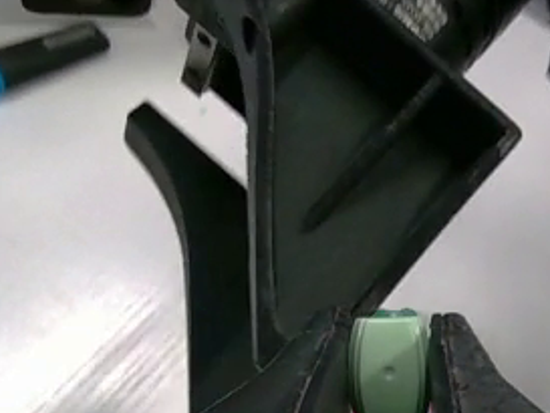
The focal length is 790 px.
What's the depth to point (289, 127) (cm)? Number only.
18.4
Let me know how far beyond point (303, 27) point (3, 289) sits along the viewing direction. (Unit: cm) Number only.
20.6
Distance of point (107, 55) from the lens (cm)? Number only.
51.3
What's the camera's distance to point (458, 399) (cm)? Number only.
9.5
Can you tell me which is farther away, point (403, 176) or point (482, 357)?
point (403, 176)
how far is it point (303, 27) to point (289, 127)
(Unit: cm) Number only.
2.6
